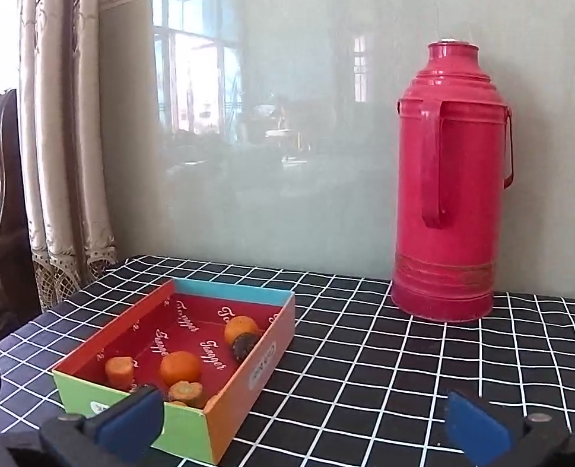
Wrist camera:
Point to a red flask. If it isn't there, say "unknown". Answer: (450, 188)
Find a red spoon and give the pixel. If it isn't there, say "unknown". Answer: unknown
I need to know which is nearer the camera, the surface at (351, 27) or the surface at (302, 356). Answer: surface at (302, 356)
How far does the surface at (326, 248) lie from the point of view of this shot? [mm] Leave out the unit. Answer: 756
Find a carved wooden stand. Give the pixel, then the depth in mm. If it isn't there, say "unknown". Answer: unknown
